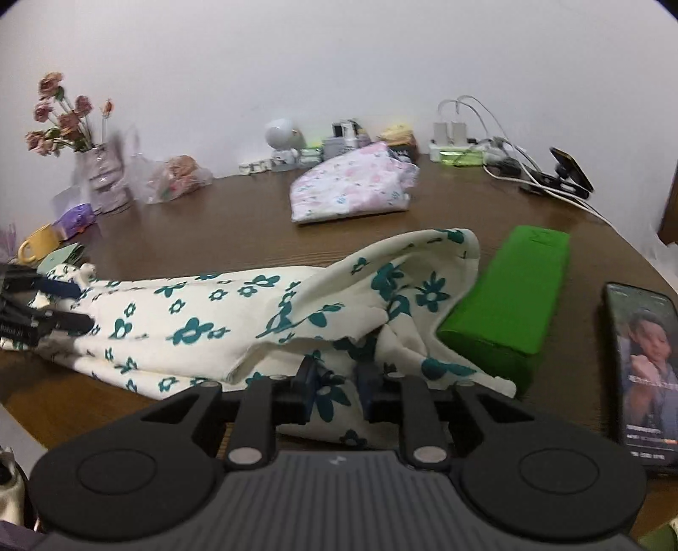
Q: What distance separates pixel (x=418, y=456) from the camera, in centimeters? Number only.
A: 5.4
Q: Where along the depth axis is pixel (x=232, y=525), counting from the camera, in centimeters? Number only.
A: 3.6
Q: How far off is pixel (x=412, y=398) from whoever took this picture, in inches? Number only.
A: 3.2
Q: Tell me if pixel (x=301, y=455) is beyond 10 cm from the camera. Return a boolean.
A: False
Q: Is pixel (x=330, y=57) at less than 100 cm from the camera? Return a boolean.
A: True
